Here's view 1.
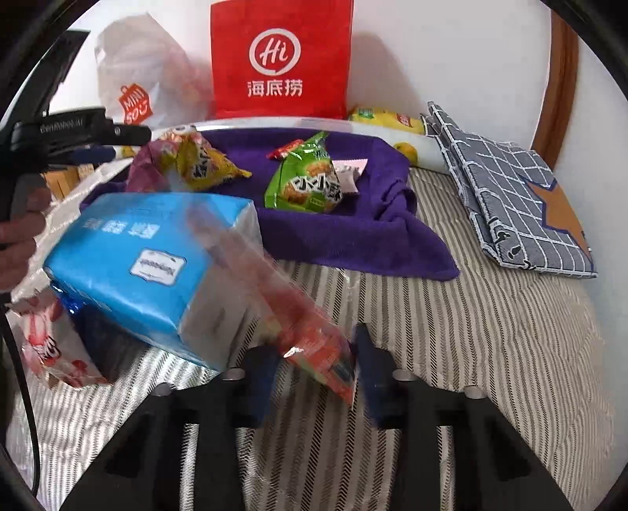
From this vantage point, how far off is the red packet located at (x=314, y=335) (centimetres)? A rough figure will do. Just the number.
10
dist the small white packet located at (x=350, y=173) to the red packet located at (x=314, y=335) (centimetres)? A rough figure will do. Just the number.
17
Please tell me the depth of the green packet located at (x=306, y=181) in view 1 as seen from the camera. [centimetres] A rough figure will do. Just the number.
17
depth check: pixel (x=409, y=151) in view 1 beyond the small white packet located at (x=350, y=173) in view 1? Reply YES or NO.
YES
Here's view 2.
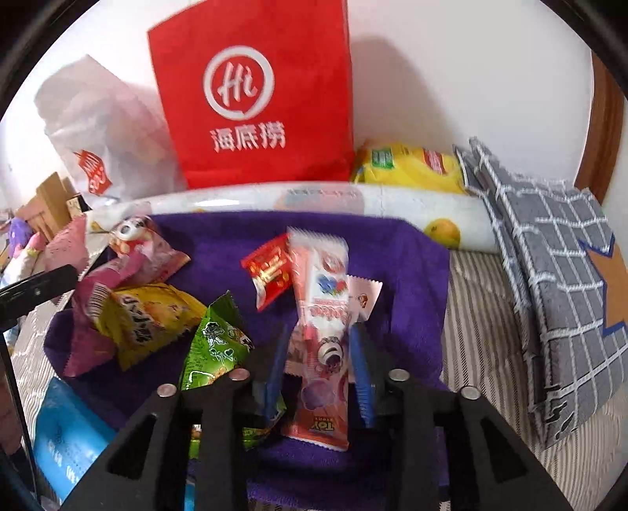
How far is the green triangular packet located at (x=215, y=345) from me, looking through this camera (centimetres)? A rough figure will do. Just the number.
9
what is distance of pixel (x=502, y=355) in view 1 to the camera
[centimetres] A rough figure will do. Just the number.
12
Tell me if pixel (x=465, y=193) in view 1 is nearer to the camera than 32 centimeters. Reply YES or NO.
YES
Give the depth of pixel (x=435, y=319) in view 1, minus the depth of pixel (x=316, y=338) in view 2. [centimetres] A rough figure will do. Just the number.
3
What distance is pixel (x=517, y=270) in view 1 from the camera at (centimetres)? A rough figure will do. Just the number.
18
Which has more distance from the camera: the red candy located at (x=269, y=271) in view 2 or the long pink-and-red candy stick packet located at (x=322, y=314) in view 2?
red candy
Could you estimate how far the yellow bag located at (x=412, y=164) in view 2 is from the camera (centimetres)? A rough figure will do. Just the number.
25
